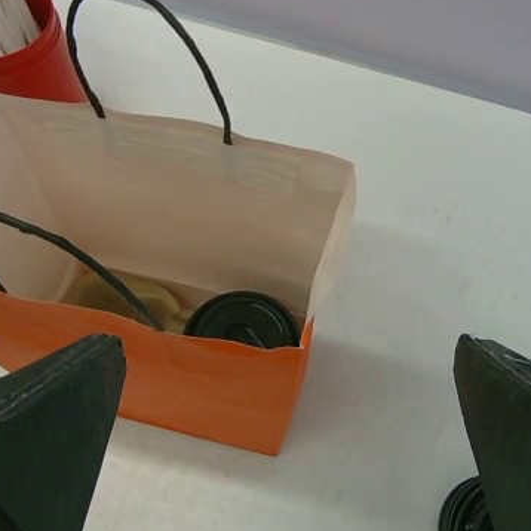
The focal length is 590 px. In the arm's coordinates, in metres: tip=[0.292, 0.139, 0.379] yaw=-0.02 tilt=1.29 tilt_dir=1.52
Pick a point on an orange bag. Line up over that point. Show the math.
Orange bag: pixel (184, 209)
Going straight down, the gripper lands at: (250, 428)
Offset right in the image ~ -0.050 m
Offset up in the image ~ 0.135 m
Image right, in the arm's axes = (cos(yaw), sin(yaw)) = (cos(-0.02), sin(-0.02)) = (1.000, -0.020)
Image up, in the arm's axes = (-sin(yaw), cos(yaw)) = (0.020, 1.000)
Move = offset right * image right + offset up * image up = -0.050 * (1.000, -0.020) + 0.135 * (0.020, 1.000) = (-0.047, 0.136) m
Target = tip + move = (0.292, 0.139) + (-0.047, 0.136) = (0.245, 0.275) m
Length of the move = sqrt((-0.047)**2 + 0.136**2) = 0.144 m
Lined up already (within 0.02 m)? 0.144 >= 0.02, so no
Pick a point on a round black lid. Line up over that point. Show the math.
Round black lid: pixel (248, 318)
Going straight down, the gripper lands at: (250, 428)
Offset right in the image ~ -0.004 m
Offset up in the image ~ 0.077 m
Image right, in the arm's axes = (cos(yaw), sin(yaw)) = (cos(-0.02), sin(-0.02)) = (1.000, -0.020)
Image up, in the arm's axes = (-sin(yaw), cos(yaw)) = (0.020, 1.000)
Move = offset right * image right + offset up * image up = -0.004 * (1.000, -0.020) + 0.077 * (0.020, 1.000) = (-0.002, 0.077) m
Target = tip + move = (0.292, 0.139) + (-0.002, 0.077) = (0.290, 0.216) m
Length of the move = sqrt((-0.002)**2 + 0.077**2) = 0.077 m
Lined up already (within 0.02 m)? 0.077 >= 0.02, so no
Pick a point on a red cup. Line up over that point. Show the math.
Red cup: pixel (36, 73)
Going straight down, the gripper lands at: (250, 428)
Offset right in the image ~ -0.193 m
Offset up in the image ~ 0.291 m
Image right, in the arm's axes = (cos(yaw), sin(yaw)) = (cos(-0.02), sin(-0.02)) = (1.000, -0.020)
Image up, in the arm's axes = (-sin(yaw), cos(yaw)) = (0.020, 1.000)
Move = offset right * image right + offset up * image up = -0.193 * (1.000, -0.020) + 0.291 * (0.020, 1.000) = (-0.187, 0.295) m
Target = tip + move = (0.292, 0.139) + (-0.187, 0.295) = (0.105, 0.434) m
Length of the move = sqrt((-0.187)**2 + 0.295**2) = 0.349 m
Lined up already (within 0.02 m)? 0.349 >= 0.02, so no
